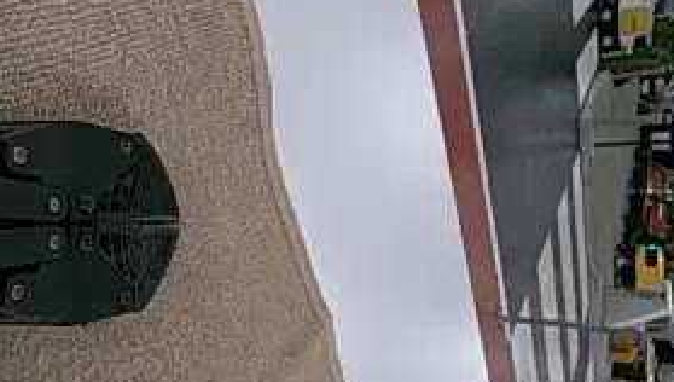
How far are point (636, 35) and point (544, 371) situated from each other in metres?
5.570

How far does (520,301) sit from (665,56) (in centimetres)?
573.7

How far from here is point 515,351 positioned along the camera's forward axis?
377.8 cm

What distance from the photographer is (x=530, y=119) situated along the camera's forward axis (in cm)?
422.7

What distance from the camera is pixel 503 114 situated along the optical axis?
11.775 ft

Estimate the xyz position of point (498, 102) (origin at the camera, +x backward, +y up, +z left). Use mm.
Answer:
(-3520, 590, -1088)

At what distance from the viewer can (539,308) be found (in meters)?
4.407

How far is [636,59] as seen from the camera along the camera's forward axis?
768.9 centimetres

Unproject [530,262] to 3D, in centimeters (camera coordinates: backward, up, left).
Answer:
(-417.9, -58.0, -157.3)

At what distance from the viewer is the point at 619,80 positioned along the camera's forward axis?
326.97 inches

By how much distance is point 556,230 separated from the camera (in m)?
5.001

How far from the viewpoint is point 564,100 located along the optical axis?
539.2 cm

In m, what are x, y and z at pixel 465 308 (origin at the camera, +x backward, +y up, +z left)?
(-0.514, -0.117, -0.128)

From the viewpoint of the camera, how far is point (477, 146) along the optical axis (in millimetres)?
3152
